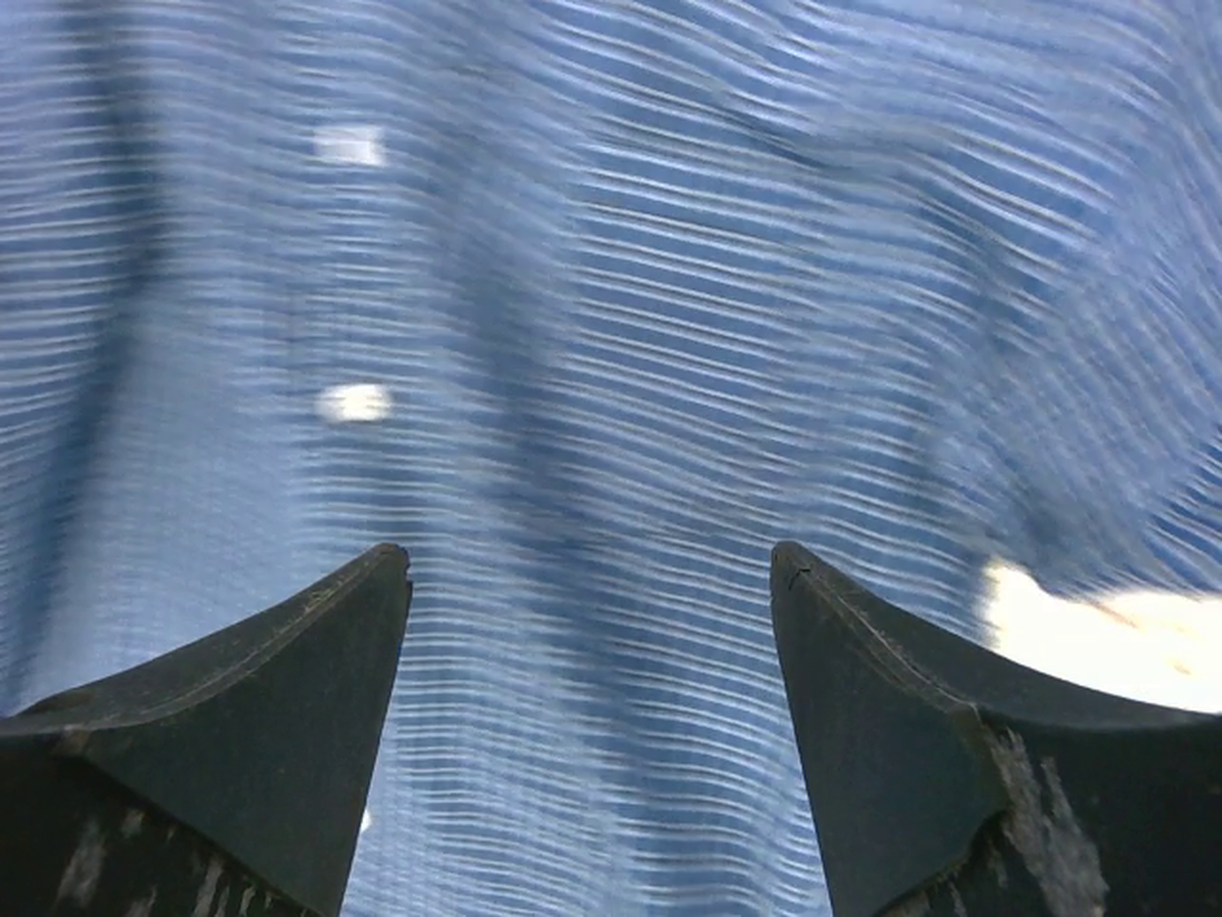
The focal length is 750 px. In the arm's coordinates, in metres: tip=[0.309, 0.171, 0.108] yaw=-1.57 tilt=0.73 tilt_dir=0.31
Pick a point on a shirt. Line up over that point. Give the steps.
Shirt: pixel (583, 300)
Going straight down, the gripper lands at: (668, 479)
Gap right in the image ~ -0.026 m
Gap up in the image ~ 0.053 m
Image right, in the arm's axes = (cos(yaw), sin(yaw)) = (cos(-1.57), sin(-1.57)) = (0.001, -1.000)
Image up, in the arm's axes = (-sin(yaw), cos(yaw)) = (1.000, 0.001)
Move = gap right * image right + gap up * image up = -0.026 * (0.001, -1.000) + 0.053 * (1.000, 0.001) = (0.053, 0.026) m
Target = tip + move = (0.309, 0.171) + (0.053, 0.026) = (0.362, 0.197) m
Distance to move = sqrt(0.053**2 + 0.026**2) = 0.059 m
Lined up to begin with (within 0.02 m)? 0.059 >= 0.02, so no
